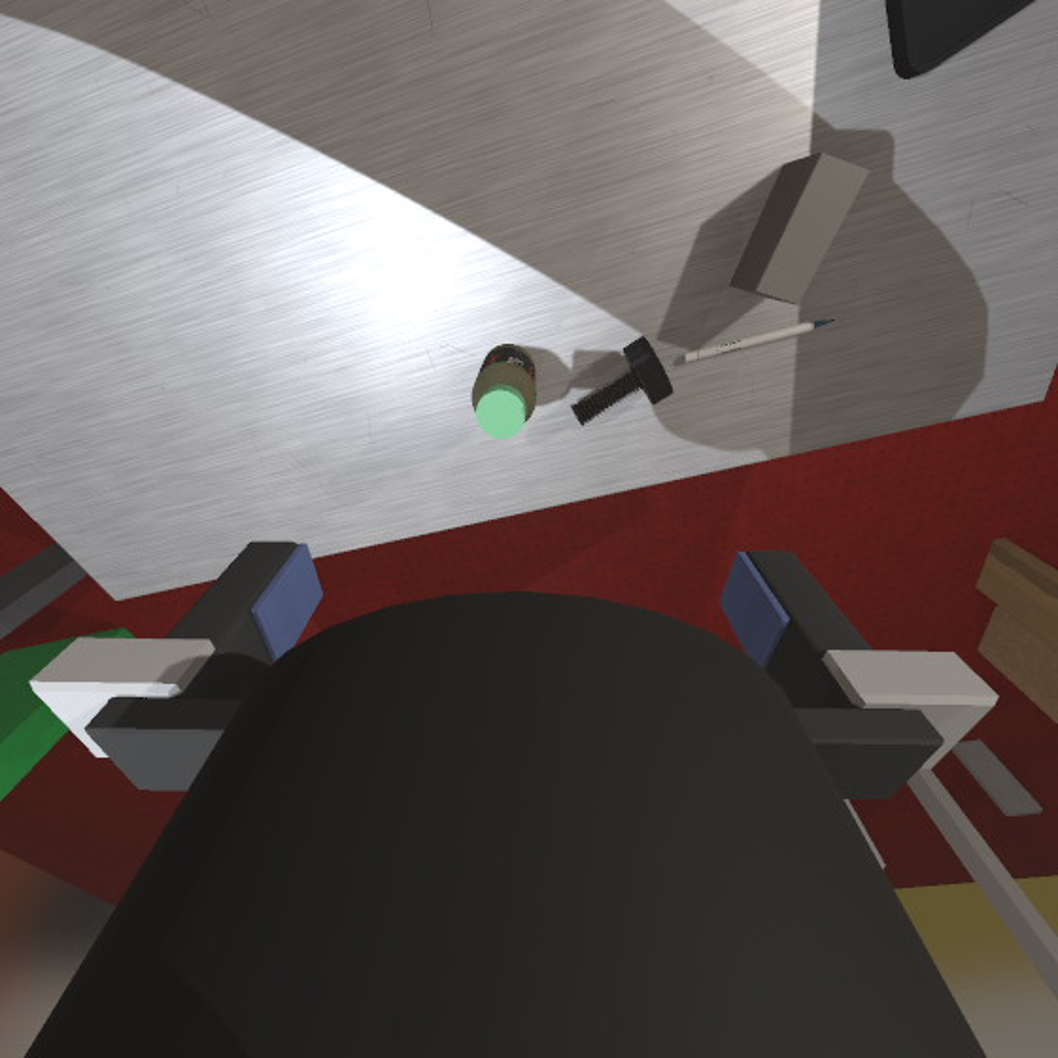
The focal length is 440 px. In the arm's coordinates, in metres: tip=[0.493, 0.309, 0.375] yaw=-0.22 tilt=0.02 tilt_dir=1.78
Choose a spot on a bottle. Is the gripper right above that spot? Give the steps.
Bottle: pixel (505, 392)
Going straight down, the gripper lands at: (529, 347)
Gap right in the image ≈ -0.013 m
Gap up in the image ≈ -0.005 m
Image right, in the arm's axes = (cos(yaw), sin(yaw)) = (cos(-0.22), sin(-0.22)) = (0.976, -0.218)
Image up, in the arm's axes = (-sin(yaw), cos(yaw)) = (0.218, 0.976)
Move = gap right × image right + gap up × image up = -0.013 × (0.976, -0.218) + (-0.005) × (0.218, 0.976) = (-0.014, -0.002) m
Goal = tip + move = (0.493, 0.309) + (-0.014, -0.002) = (0.479, 0.307) m
Length of the move = √((-0.014)² + (-0.002)²) = 0.014 m
Lined up (within 0.02 m)? 0.014 < 0.02, so yes
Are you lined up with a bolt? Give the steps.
Bolt: pixel (641, 375)
Going straight down, the gripper lands at: (529, 347)
Gap right in the image ≈ 0.080 m
Gap up in the image ≈ -0.008 m
Image right, in the arm's axes = (cos(yaw), sin(yaw)) = (cos(-0.22), sin(-0.22)) = (0.976, -0.218)
Image up, in the arm's axes = (-sin(yaw), cos(yaw)) = (0.218, 0.976)
Move = gap right × image right + gap up × image up = 0.080 × (0.976, -0.218) + (-0.008) × (0.218, 0.976) = (0.076, -0.025) m
Goal = tip + move = (0.493, 0.309) + (0.076, -0.025) = (0.569, 0.284) m
Length of the move = √(0.076² + (-0.025)²) = 0.080 m
Lined up (within 0.02 m)? 0.080 ≥ 0.02, so no
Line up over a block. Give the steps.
Block: pixel (798, 225)
Going straight down, the gripper lands at: (529, 347)
Gap right in the image ≈ 0.159 m
Gap up in the image ≈ 0.081 m
Image right, in the arm's axes = (cos(yaw), sin(yaw)) = (cos(-0.22), sin(-0.22)) = (0.976, -0.218)
Image up, in the arm's axes = (-sin(yaw), cos(yaw)) = (0.218, 0.976)
Move = gap right × image right + gap up × image up = 0.159 × (0.976, -0.218) + 0.081 × (0.218, 0.976) = (0.173, 0.044) m
Goal = tip + move = (0.493, 0.309) + (0.173, 0.044) = (0.666, 0.353) m
Length of the move = √(0.173² + 0.044²) = 0.179 m
Lined up to begin with (within 0.02 m)? 0.179 ≥ 0.02, so no
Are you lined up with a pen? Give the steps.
Pen: pixel (752, 341)
Going straight down, the gripper lands at: (529, 347)
Gap right in the image ≈ 0.169 m
Gap up in the image ≈ 0.009 m
Image right, in the arm's axes = (cos(yaw), sin(yaw)) = (cos(-0.22), sin(-0.22)) = (0.976, -0.218)
Image up, in the arm's axes = (-sin(yaw), cos(yaw)) = (0.218, 0.976)
Move = gap right × image right + gap up × image up = 0.169 × (0.976, -0.218) + 0.009 × (0.218, 0.976) = (0.167, -0.028) m
Goal = tip + move = (0.493, 0.309) + (0.167, -0.028) = (0.660, 0.281) m
Length of the move = √(0.167² + (-0.028)²) = 0.169 m
Lined up (within 0.02 m)? 0.169 ≥ 0.02, so no
